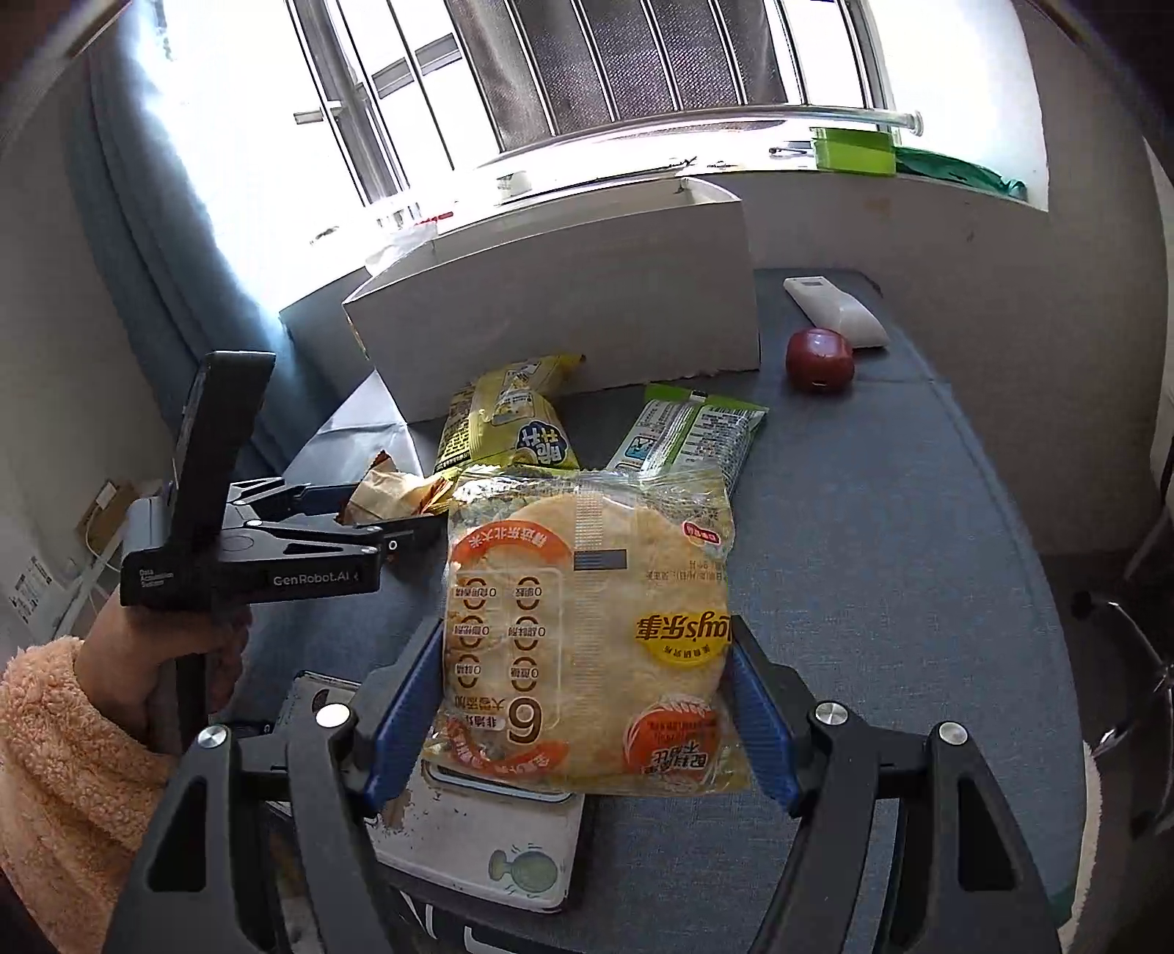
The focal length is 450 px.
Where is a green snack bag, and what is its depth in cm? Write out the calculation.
Location: (682, 425)
Endpoints: (633, 425), (748, 449)
Apparent span = √((748 - 633)² + (449 - 425)²) = 117 px
Actual span ≈ 6.3 cm
Depth = focal length · actual span / apparent span = 450 · 6.3 / 117 = 24.2 cm
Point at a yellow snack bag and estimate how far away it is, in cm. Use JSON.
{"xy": [585, 614], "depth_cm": 10.2}
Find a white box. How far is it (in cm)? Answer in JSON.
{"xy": [633, 276], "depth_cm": 24.7}
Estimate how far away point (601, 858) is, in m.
0.116
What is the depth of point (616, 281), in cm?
25.1
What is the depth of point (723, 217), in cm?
21.0
